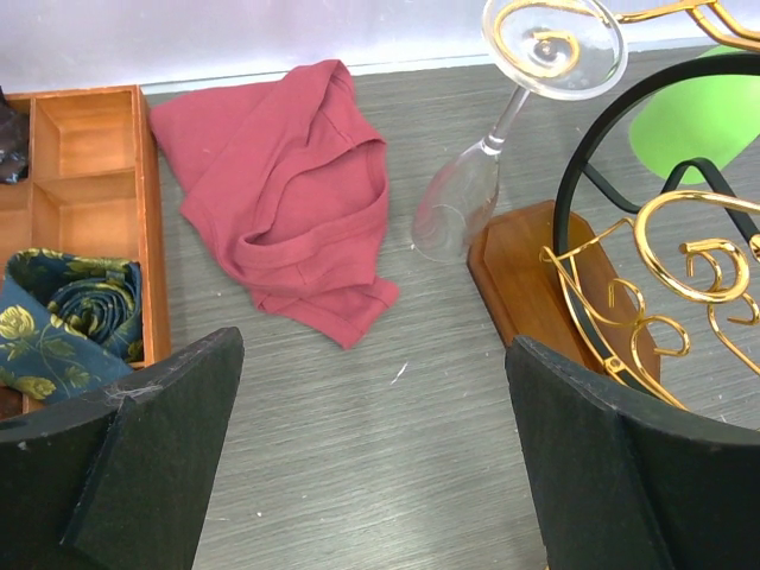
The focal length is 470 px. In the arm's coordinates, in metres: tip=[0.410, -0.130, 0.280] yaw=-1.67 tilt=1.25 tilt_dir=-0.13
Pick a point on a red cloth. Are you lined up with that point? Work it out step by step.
Red cloth: pixel (278, 163)
Spot straight below the gripper: (342, 417)
Offset right in the image: about -0.069 m
Offset up in the image: about 0.223 m
Image right, in the arm's axes = (cos(yaw), sin(yaw)) = (cos(-1.67), sin(-1.67)) = (-0.099, -0.995)
Image up, in the arm's axes = (-sin(yaw), cos(yaw)) = (0.995, -0.099)
Move = offset right * image right + offset up * image up = -0.069 * (-0.099, -0.995) + 0.223 * (0.995, -0.099) = (0.229, 0.047) m
New position = tip + move = (0.410, -0.130) + (0.229, 0.047) = (0.639, -0.083) m
Distance to move = sqrt(0.229^2 + 0.047^2) = 0.234 m
Lined up (within 0.02 m)? 0.234 >= 0.02, so no
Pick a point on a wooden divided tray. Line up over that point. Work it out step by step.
Wooden divided tray: pixel (88, 201)
Spot straight below the gripper: (342, 417)
Offset right in the image: about -0.238 m
Offset up in the image: about 0.182 m
Image right, in the arm's axes = (cos(yaw), sin(yaw)) = (cos(-1.67), sin(-1.67)) = (-0.099, -0.995)
Image up, in the arm's axes = (-sin(yaw), cos(yaw)) = (0.995, -0.099)
Move = offset right * image right + offset up * image up = -0.238 * (-0.099, -0.995) + 0.182 * (0.995, -0.099) = (0.205, 0.219) m
New position = tip + move = (0.410, -0.130) + (0.205, 0.219) = (0.615, 0.089) m
Distance to move = sqrt(0.205^2 + 0.219^2) = 0.300 m
Lined up already (within 0.02 m)? 0.300 >= 0.02, so no
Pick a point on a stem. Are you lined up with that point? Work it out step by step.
Stem: pixel (494, 139)
Spot straight below the gripper: (342, 417)
Offset right in the image: about 0.079 m
Offset up in the image: about 0.147 m
Image right, in the arm's axes = (cos(yaw), sin(yaw)) = (cos(-1.67), sin(-1.67)) = (-0.099, -0.995)
Image up, in the arm's axes = (-sin(yaw), cos(yaw)) = (0.995, -0.099)
Move = offset right * image right + offset up * image up = 0.079 * (-0.099, -0.995) + 0.147 * (0.995, -0.099) = (0.138, -0.093) m
New position = tip + move = (0.410, -0.130) + (0.138, -0.093) = (0.548, -0.223) m
Distance to move = sqrt(0.138^2 + (-0.093)^2) = 0.166 m
Lined up (within 0.02 m)? 0.166 >= 0.02, so no
